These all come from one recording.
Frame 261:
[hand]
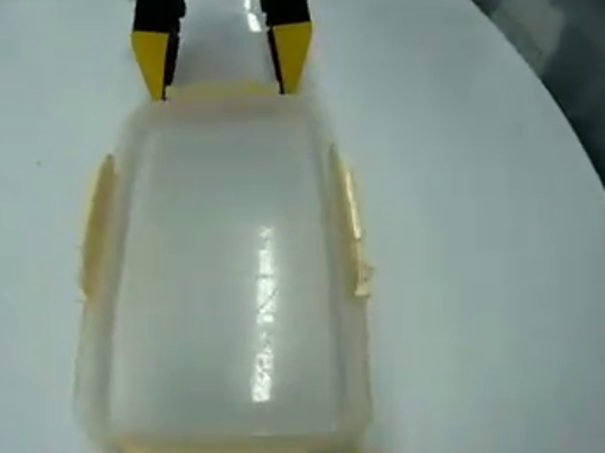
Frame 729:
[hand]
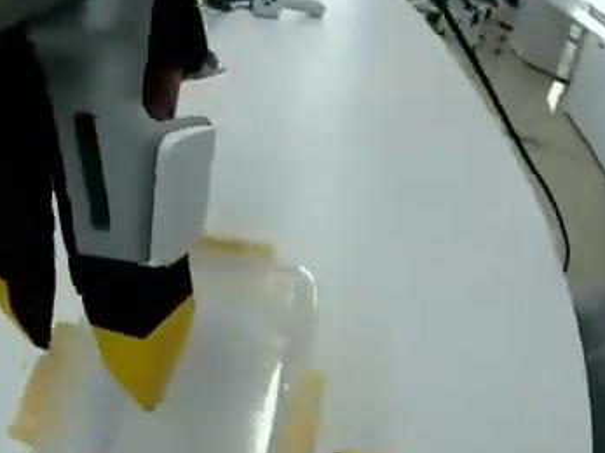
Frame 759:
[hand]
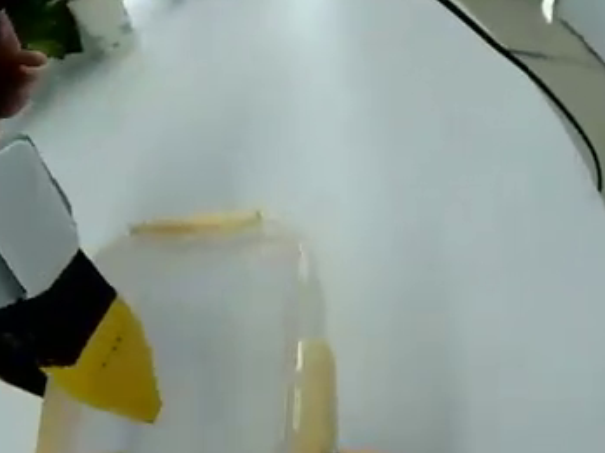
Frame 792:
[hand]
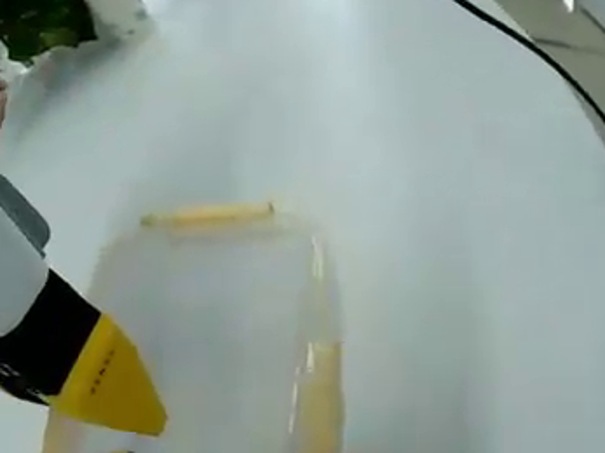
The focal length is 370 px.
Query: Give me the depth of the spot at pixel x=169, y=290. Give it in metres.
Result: About 0.222 m
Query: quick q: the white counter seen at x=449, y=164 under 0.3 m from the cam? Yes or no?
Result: Yes
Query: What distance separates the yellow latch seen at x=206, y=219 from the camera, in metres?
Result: About 0.247 m
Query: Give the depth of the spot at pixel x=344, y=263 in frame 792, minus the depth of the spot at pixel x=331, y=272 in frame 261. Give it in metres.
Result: 0.055 m
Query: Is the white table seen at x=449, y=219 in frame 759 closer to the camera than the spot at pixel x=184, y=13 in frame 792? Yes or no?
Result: Yes
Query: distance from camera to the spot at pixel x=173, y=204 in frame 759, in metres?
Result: About 0.264 m
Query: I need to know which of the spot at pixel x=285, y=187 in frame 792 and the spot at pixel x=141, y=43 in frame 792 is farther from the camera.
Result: The spot at pixel x=141, y=43 in frame 792
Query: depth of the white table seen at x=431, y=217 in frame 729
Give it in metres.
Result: About 0.301 m
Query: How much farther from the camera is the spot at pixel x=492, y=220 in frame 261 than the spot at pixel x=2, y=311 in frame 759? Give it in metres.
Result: 0.118 m
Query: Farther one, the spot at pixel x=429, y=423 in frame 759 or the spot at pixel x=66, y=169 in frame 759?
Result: The spot at pixel x=66, y=169 in frame 759
